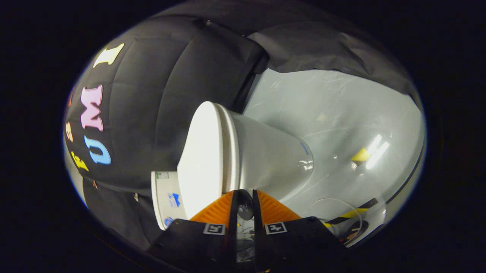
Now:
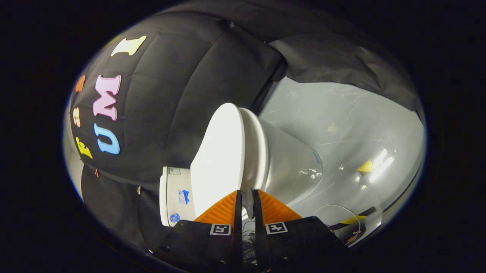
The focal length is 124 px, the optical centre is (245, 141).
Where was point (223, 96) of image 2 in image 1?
[204, 95]
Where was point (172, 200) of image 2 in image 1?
[164, 204]
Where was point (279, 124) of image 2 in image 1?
[264, 116]
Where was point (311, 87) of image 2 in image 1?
[294, 77]
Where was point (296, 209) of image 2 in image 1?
[290, 204]
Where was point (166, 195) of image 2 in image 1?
[157, 200]
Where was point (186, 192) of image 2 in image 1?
[176, 195]
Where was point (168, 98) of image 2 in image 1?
[149, 101]
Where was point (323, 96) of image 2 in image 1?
[307, 84]
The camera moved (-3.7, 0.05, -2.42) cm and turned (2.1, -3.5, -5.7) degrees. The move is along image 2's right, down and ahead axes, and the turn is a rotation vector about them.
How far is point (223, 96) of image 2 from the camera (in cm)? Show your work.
Same point in image 1: (204, 95)
Lens distortion: too large to triangulate
Depth by eye ≈ 67.0 cm
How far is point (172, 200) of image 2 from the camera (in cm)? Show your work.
Same point in image 1: (164, 204)
Lens distortion: too large to triangulate
Depth by eye ≈ 40.1 cm
